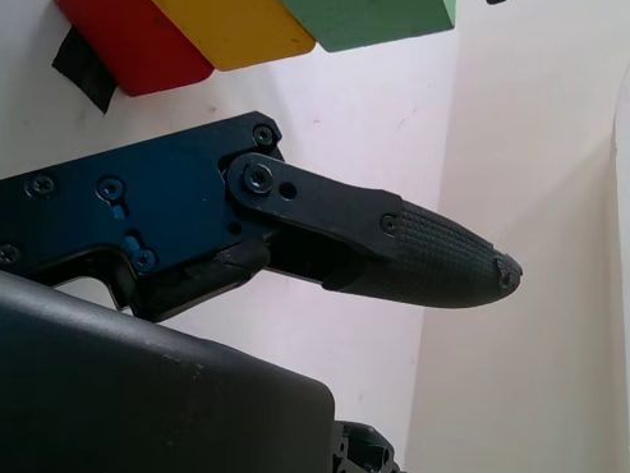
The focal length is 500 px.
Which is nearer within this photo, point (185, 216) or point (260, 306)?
point (185, 216)

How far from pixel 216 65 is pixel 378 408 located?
44.9 centimetres

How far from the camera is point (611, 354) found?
0.670 metres

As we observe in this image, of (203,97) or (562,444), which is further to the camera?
(562,444)

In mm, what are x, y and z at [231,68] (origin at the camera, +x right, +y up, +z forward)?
(-34, 69, 208)

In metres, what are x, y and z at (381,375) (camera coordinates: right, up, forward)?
(0.075, -0.156, 0.563)

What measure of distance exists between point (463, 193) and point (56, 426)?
2.621 ft

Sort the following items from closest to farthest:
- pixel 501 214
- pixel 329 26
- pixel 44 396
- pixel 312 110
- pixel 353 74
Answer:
pixel 44 396 → pixel 329 26 → pixel 312 110 → pixel 353 74 → pixel 501 214

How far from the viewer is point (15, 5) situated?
0.181 meters

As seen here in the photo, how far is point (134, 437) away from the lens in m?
0.060

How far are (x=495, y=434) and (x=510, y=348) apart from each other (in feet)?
0.386

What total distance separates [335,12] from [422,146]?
0.535 m

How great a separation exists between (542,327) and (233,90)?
581 millimetres

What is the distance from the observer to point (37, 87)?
18.8 centimetres

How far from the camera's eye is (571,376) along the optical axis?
66.9 centimetres

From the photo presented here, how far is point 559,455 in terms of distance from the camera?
2.075ft

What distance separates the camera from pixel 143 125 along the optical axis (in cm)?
23.8

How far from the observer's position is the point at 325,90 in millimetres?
420

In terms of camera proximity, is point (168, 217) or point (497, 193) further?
point (497, 193)

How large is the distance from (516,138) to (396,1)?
2.381 feet

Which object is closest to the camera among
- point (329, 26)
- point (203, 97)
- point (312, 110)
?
point (329, 26)

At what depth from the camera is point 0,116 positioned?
175 mm

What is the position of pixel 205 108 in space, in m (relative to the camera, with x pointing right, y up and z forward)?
(-0.061, 0.071, 0.280)
